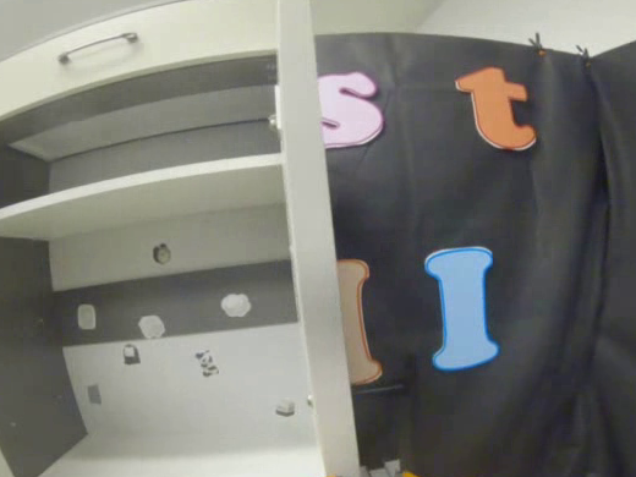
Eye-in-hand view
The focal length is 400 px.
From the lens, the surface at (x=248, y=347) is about 0.673 m away.
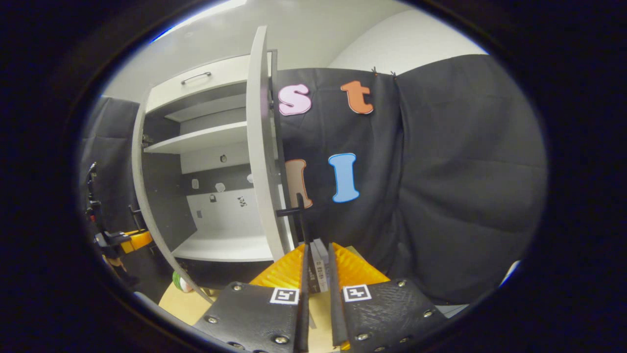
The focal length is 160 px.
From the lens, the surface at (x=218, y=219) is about 0.653 m away.
